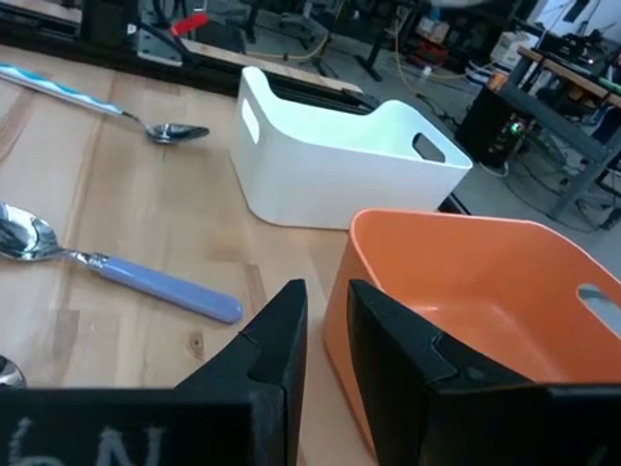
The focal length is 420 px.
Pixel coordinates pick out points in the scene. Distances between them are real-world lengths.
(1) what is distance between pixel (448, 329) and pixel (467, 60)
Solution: I'd say 5.408 m.
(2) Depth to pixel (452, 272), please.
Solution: 0.314 m or so.
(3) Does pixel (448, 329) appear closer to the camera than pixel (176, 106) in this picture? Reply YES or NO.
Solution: YES.
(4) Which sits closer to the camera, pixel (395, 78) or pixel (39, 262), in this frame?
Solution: I'd say pixel (39, 262).
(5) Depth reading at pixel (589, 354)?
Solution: 0.294 m, roughly.
